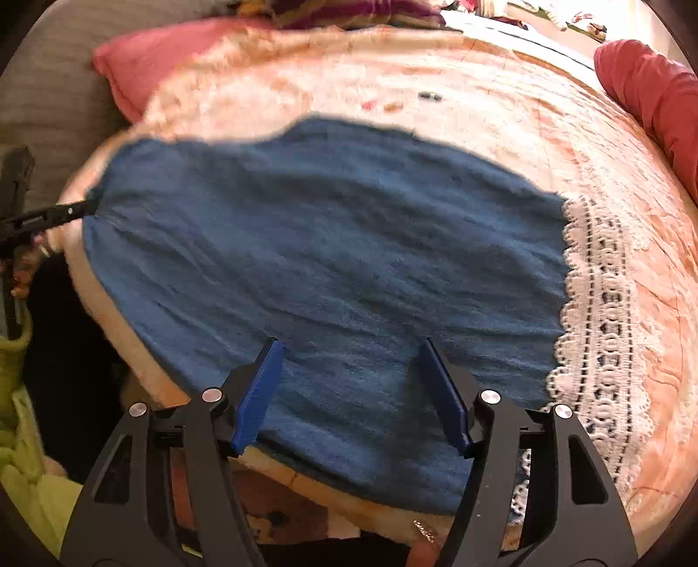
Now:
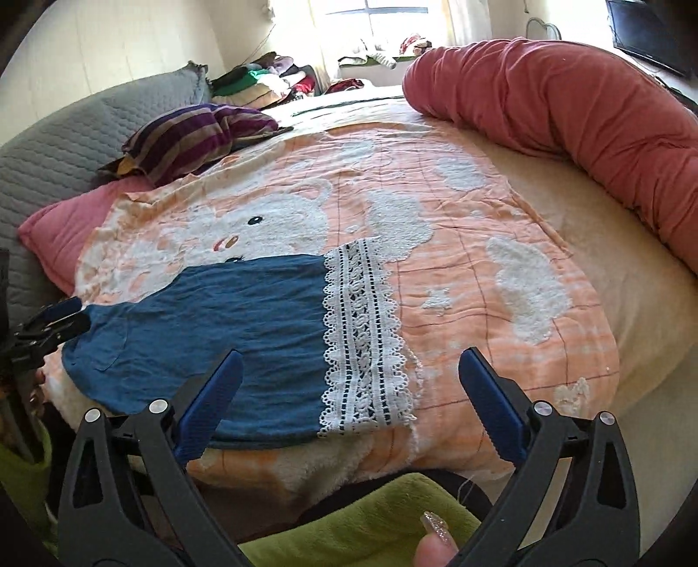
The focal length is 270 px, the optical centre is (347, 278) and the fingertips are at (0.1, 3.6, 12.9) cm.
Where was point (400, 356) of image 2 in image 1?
[648, 420]
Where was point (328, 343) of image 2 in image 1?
[559, 358]
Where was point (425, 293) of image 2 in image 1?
[647, 324]
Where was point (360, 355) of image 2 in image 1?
[598, 397]
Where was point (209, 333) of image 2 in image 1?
[341, 236]
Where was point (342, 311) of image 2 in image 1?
[588, 312]
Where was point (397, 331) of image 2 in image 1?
[644, 382]
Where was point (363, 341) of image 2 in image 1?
[609, 379]
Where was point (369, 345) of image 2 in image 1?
[617, 391]
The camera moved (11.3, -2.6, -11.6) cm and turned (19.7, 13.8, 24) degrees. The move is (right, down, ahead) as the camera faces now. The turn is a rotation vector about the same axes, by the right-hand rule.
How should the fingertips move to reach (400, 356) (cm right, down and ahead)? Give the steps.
Match in image 1: (648, 420)
Lens distortion: too large to triangulate
Estimated depth ≈ 19.9 cm
Right of the camera ≈ 4.0 cm
Down from the camera ≈ 6.0 cm
From the fingertips = (right, down, depth) - fingertips = (4.0, 6.0, 19.9) - (0.1, 3.6, 12.9) = (3.9, 2.4, 7.0) cm
Between the fingers? no
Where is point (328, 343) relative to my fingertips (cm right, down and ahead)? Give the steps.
Match in image 1: (559, 358)
Lens distortion: too large to triangulate
Estimated depth ≈ 23.0 cm
Right of the camera ≈ -1.7 cm
Down from the camera ≈ 5.7 cm
From the fingertips = (right, down, depth) - fingertips = (-1.7, 5.7, 23.0) - (0.1, 3.6, 12.9) = (-1.8, 2.1, 10.1) cm
Between the fingers? no
